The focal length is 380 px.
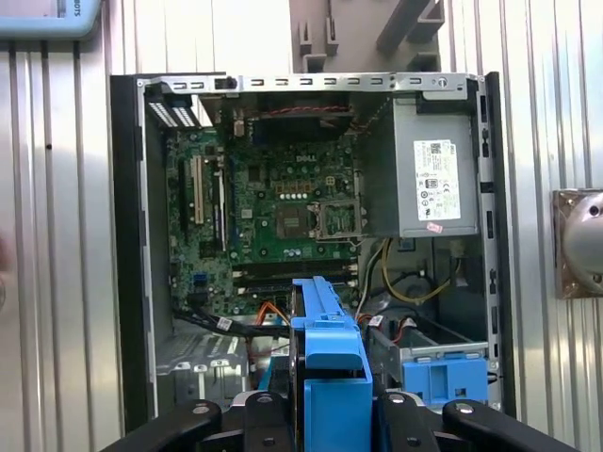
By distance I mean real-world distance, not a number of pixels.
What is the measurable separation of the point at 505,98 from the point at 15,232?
69.9 cm

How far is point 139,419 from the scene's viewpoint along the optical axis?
32.0cm

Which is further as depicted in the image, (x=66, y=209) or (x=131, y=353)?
(x=66, y=209)

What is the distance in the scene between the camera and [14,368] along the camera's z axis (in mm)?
474

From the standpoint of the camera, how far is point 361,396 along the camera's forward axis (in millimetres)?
118

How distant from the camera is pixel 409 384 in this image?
345mm

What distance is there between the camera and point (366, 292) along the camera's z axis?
0.49 meters

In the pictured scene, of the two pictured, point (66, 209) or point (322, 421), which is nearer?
point (322, 421)

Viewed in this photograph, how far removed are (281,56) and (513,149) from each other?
1.177 feet

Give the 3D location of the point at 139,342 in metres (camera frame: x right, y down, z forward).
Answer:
(-0.139, 0.096, 0.323)

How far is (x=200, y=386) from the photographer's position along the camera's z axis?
13.54 inches

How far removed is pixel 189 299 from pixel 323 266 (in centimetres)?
17.3

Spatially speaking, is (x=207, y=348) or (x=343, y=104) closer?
(x=343, y=104)

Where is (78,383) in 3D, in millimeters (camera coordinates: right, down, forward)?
(-288, 198, 481)

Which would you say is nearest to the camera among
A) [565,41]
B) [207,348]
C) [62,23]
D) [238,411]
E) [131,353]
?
[238,411]

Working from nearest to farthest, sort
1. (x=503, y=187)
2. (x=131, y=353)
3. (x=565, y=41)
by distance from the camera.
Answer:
(x=131, y=353) < (x=503, y=187) < (x=565, y=41)

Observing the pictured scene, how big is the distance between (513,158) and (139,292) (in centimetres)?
52.1

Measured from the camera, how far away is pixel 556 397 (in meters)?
0.54

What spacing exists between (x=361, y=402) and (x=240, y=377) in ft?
0.84

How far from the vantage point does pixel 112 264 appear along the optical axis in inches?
19.23

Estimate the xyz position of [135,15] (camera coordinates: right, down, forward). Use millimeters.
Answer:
(-223, -293, 499)

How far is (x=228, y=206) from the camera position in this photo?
1.423 feet

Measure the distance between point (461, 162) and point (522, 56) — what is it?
30.8 centimetres
